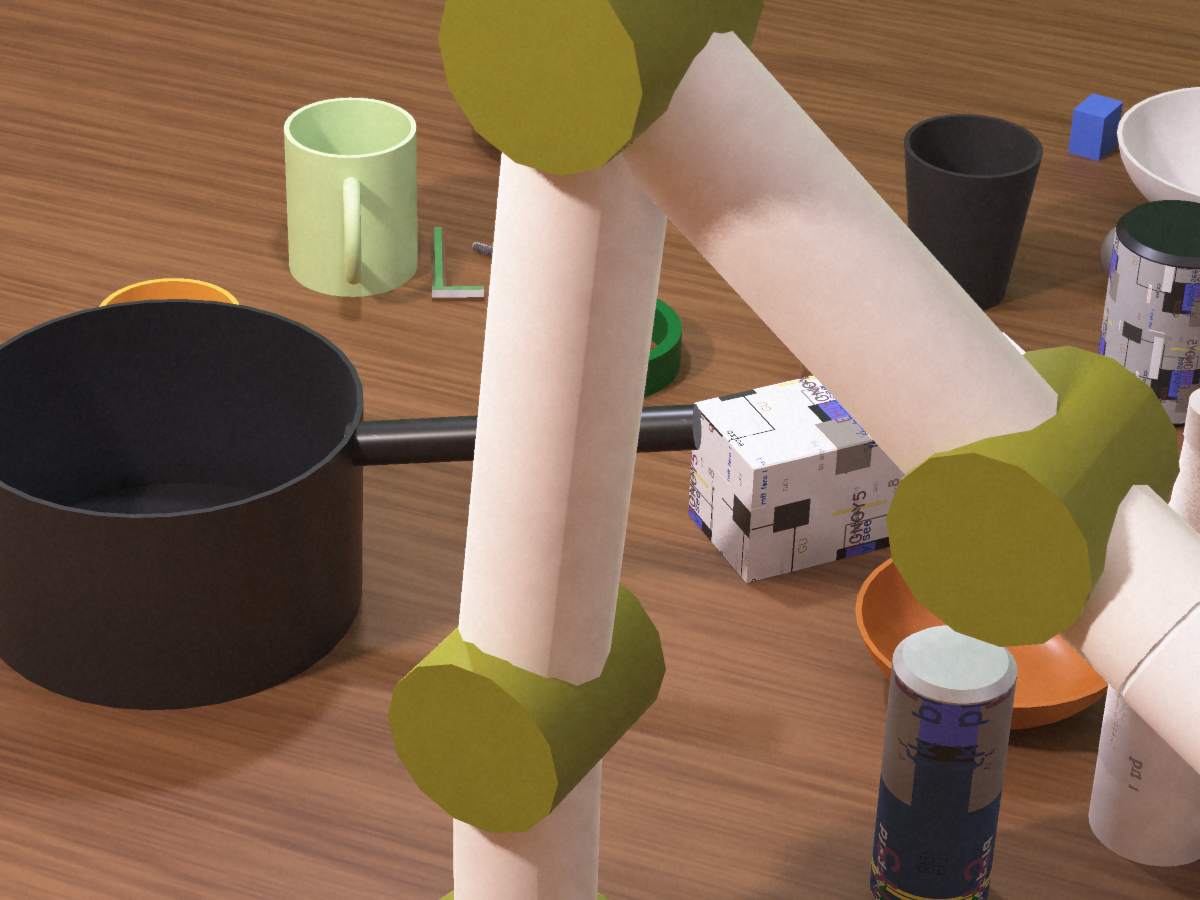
- camera depth of the mug at pixel x=351, y=196 (metres): 1.67
- point x=684, y=522 distance from viewpoint (metres): 1.54
- measured depth of the cup at pixel x=971, y=196 (metres): 1.68
- estimated depth of the hex key at pixel x=440, y=274 (metres): 1.74
